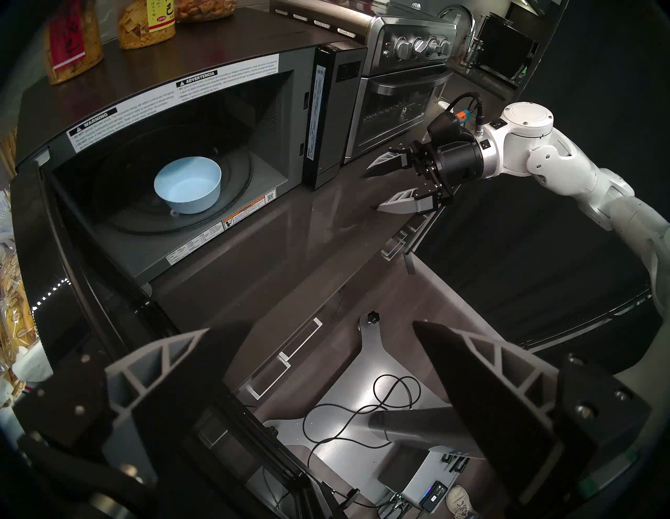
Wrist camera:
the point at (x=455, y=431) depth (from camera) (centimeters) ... 50.2
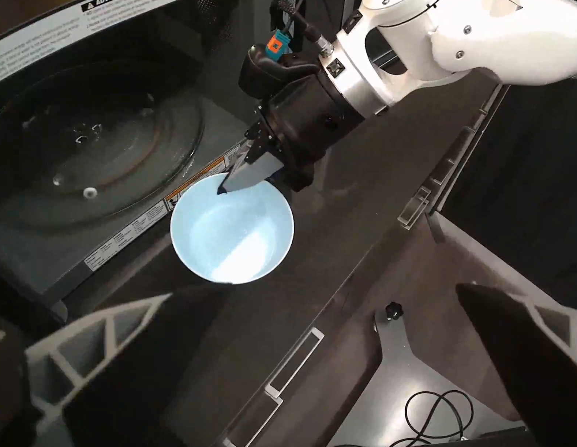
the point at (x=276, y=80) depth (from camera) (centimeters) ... 28.9
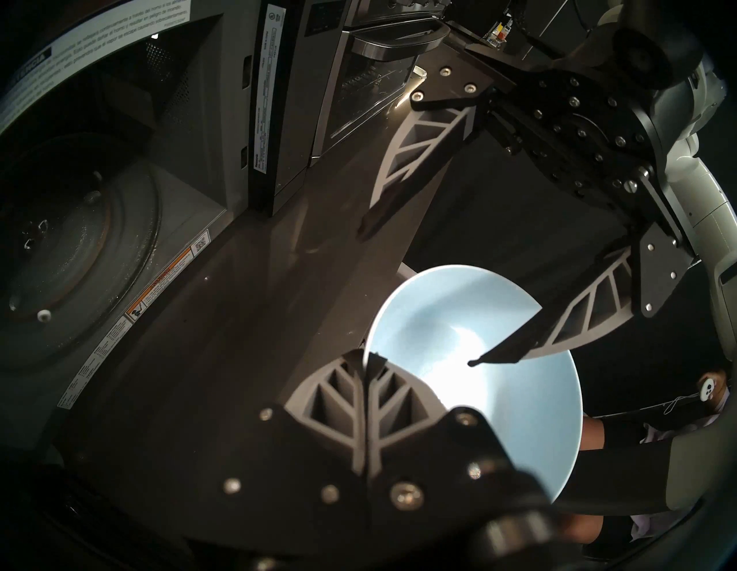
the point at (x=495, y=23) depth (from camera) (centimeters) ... 130.5
